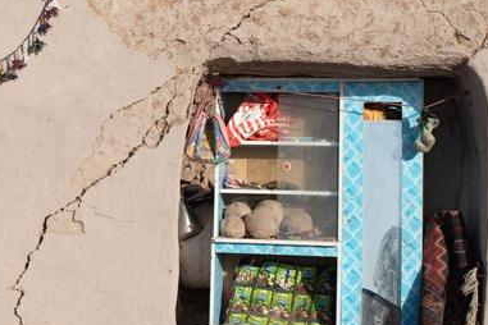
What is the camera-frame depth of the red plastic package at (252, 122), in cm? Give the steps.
Edge pixels: (226, 123), (278, 122)
True size across the line of sight ≈ 24.8 cm
Size in the image = √((278 − 226)² + (123 − 122)²) = 52 px
Focal length ≈ 1070 px
Distance from the camera = focal length × true size / size in the image = 1070 × 24.8 / 52 = 510.3 cm
